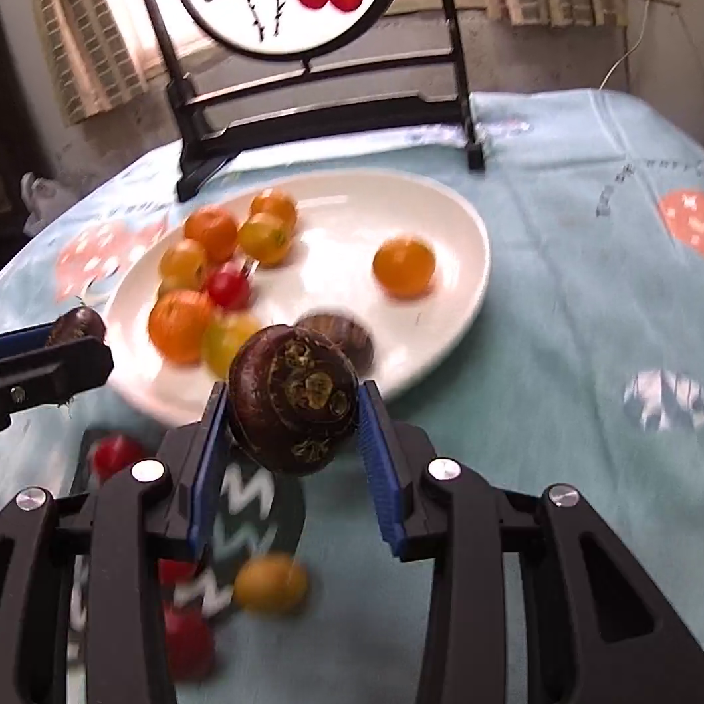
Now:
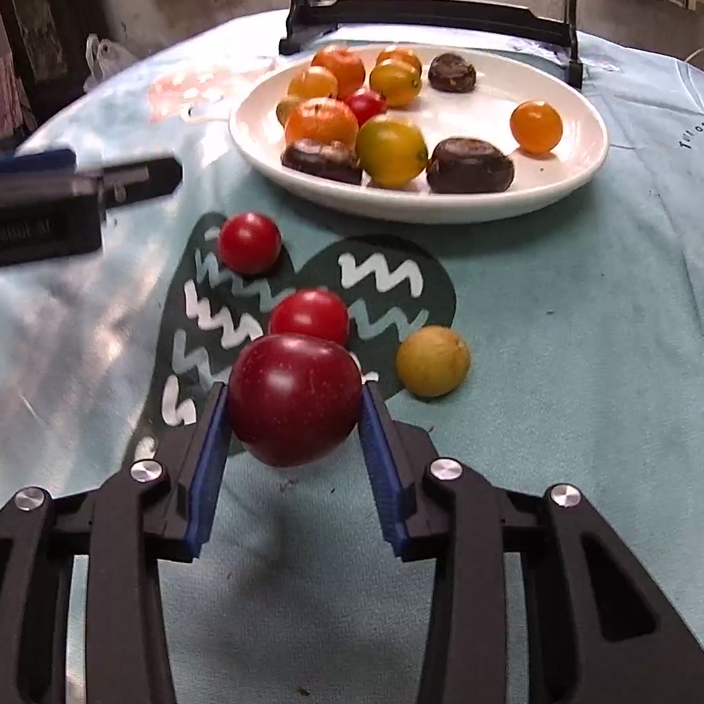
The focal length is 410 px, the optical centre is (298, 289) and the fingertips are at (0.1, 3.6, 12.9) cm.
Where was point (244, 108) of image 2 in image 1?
[120, 297]
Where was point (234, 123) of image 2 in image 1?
[107, 321]
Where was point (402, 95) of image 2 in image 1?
[271, 255]
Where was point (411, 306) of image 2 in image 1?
[262, 523]
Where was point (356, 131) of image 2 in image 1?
[211, 328]
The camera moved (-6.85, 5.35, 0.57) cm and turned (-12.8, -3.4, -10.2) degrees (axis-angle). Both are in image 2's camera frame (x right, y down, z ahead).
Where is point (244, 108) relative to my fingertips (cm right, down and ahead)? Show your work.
Same point in image 1: (120, 297)
Lens distortion: too large to triangulate
Depth ≈ 26.8 cm
Right of the camera ≈ -3.8 cm
Down from the camera ≈ -12.9 cm
Offset = (right, down, depth) - fingertips = (-3.8, -12.9, 26.8) - (0.1, 3.6, 12.9) = (-3.9, -16.5, 13.9) cm
Between the fingers? no
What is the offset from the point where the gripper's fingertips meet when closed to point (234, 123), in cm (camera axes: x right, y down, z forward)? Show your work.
Same point in image 1: (107, 321)
Lens distortion: too large to triangulate
Depth ≈ 24.3 cm
Right of the camera ≈ -4.1 cm
Down from the camera ≈ -10.6 cm
Offset = (right, down, depth) - fingertips = (-4.1, -10.6, 24.3) - (0.1, 3.6, 12.9) = (-4.2, -14.2, 11.4) cm
Between the fingers? no
